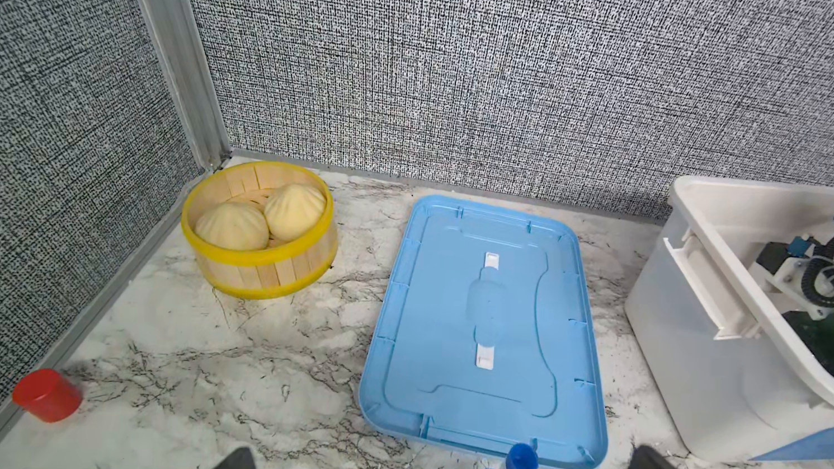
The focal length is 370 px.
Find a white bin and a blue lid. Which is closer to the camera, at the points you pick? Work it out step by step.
White bin: pixel (757, 403), depth: about 29.5 cm
Blue lid: pixel (481, 367), depth: about 40.2 cm
Compare the depths: 29.5 < 40.2
Closer: white bin
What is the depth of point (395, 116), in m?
0.59
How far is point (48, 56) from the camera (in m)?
0.38
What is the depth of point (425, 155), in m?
0.63
